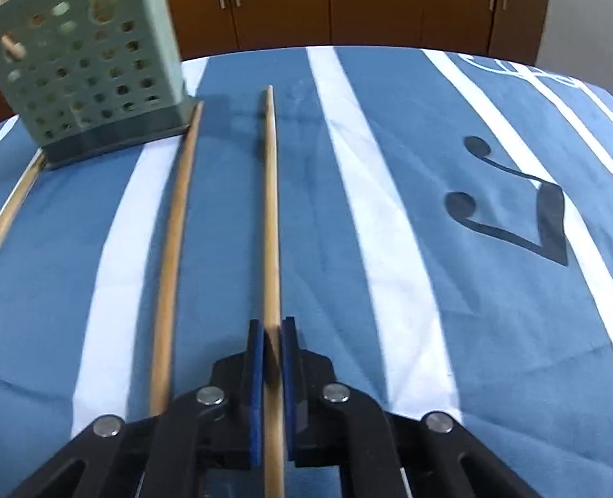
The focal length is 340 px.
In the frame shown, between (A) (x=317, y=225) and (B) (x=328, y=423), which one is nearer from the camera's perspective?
(B) (x=328, y=423)

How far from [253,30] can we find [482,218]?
129.3 cm

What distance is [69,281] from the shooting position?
0.146 metres

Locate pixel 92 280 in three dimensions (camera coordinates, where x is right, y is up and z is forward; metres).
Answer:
(-0.110, -0.017, 0.146)

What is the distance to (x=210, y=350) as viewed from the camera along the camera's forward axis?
0.127 metres

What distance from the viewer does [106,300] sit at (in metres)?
0.140

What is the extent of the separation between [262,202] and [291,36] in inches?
50.59

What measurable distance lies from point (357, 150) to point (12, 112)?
5.779ft

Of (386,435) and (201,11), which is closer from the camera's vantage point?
(386,435)

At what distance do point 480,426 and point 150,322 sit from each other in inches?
5.77

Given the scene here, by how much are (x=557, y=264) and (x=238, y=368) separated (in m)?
0.171

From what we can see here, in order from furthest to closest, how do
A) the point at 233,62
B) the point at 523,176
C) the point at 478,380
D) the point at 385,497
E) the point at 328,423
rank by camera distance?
1. the point at 233,62
2. the point at 523,176
3. the point at 478,380
4. the point at 328,423
5. the point at 385,497

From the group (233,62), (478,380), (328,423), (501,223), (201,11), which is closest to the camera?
(328,423)

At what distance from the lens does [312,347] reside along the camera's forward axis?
12.8 centimetres

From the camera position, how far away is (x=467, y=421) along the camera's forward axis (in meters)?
0.107

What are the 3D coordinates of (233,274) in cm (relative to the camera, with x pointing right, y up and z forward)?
(-3.3, -1.1, 14.9)

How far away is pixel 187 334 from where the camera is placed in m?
0.131

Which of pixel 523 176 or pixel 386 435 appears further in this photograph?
pixel 523 176

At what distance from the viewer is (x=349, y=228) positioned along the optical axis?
16.3 cm

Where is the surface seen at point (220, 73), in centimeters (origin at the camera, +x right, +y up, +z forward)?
(-7.8, 16.6, 27.6)

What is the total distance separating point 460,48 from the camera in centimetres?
125.0

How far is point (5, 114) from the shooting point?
40.41 inches
